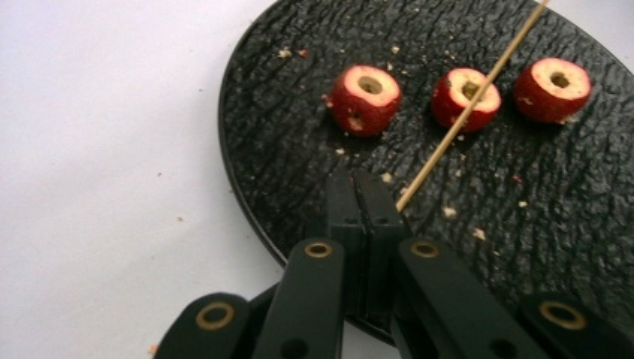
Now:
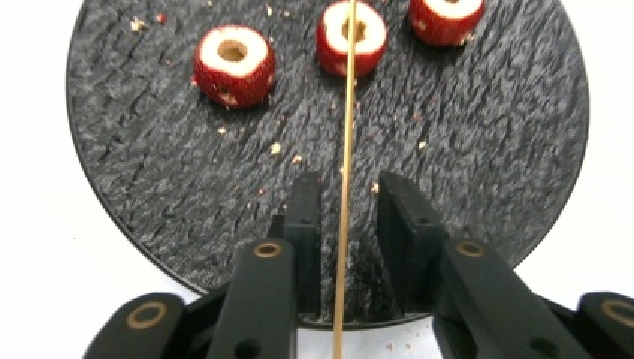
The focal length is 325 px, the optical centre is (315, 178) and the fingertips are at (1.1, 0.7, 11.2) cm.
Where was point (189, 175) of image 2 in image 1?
[307, 182]
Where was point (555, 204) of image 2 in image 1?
out of view
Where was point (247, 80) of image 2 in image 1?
[380, 109]
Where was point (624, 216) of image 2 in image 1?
out of view
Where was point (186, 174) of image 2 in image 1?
[304, 180]
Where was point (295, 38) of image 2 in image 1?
[410, 91]
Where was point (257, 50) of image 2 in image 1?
[390, 89]
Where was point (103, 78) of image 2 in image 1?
[251, 86]
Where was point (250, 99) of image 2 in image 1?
[373, 129]
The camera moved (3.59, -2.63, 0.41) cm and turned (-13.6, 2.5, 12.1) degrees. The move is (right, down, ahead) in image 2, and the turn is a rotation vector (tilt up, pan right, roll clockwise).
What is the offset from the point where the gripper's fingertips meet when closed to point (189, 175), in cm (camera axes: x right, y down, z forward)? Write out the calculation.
In image 1: (307, 182)
Lens distortion: small
Without the rotation = (307, 182) rotated by (13.6, -2.5, -12.1) degrees = (285, 107)
Parallax in x = 285 − 189 = 96 px
Pixels from centre = 285 − 315 = -30 px
Depth = (focal length × move right − pixels from centre × move ahead) ÷ parallax = (325 × 3.59 − (-30) × 0.41) ÷ 96 = (1166.75 − (-12.3)) ÷ 96 = 1179.05 ÷ 96 = 12.3 cm
Right of the camera = (x − centre x) × depth ÷ focal length = (189 − 315) × 12.3 ÷ 325 = -4.8 cm
Down from the camera = (y − centre y) × depth ÷ focal length = (175 − 178) × 12.3 ÷ 325 = -0.1 cm
From the fingertips = (right, down, depth) − fingertips = (-4.8, -0.1, 12.3) − (1.1, 0.7, 11.2) = (-5.9, -0.8, 1.1) cm
Would closing now pinch that exact spot? no
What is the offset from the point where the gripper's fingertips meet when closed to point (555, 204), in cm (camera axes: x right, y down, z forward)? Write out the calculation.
In image 1: out of view, so can't triangulate
Depth ≈ 12.0 cm
Right of the camera ≈ 9.0 cm
Down from the camera ≈ 0.9 cm
From the fingertips = (right, down, depth) − fingertips = (9.0, 0.9, 12.0) − (1.1, 0.7, 11.2) = (7.9, 0.2, 0.8) cm
Would closing now pinch that exact spot? no
